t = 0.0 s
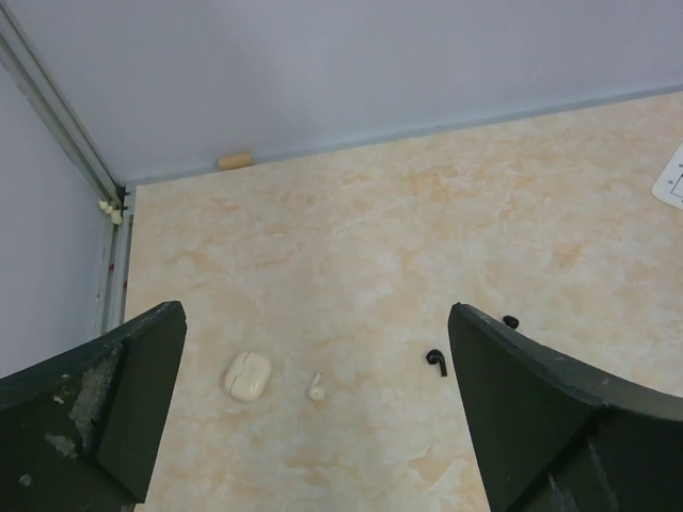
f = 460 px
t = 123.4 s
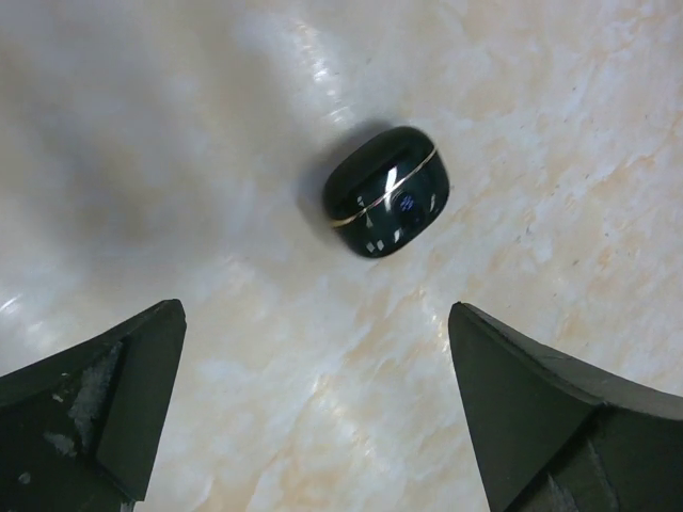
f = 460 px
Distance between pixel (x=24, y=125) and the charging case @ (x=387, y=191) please 12.5 cm
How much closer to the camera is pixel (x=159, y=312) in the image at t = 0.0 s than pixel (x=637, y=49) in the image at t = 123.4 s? 11.7 cm
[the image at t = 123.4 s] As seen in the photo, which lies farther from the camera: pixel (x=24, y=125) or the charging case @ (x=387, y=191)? the charging case @ (x=387, y=191)
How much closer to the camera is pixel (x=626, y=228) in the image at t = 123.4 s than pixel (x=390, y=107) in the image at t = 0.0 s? 41.4 cm
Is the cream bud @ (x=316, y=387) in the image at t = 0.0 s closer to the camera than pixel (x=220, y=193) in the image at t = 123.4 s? no
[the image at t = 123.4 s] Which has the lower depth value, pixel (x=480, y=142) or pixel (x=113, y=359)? pixel (x=113, y=359)
